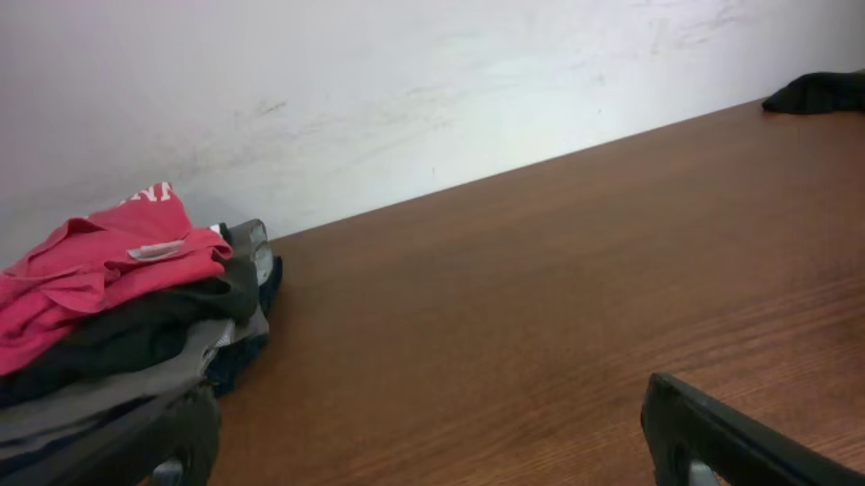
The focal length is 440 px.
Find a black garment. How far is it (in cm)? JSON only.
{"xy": [130, 336], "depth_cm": 31.9}
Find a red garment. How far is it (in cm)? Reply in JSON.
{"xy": [97, 265], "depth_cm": 32.6}
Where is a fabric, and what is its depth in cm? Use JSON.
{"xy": [85, 398], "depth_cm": 30.3}
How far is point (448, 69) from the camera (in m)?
0.564
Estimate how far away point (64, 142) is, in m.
0.501
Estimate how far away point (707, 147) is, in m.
0.577
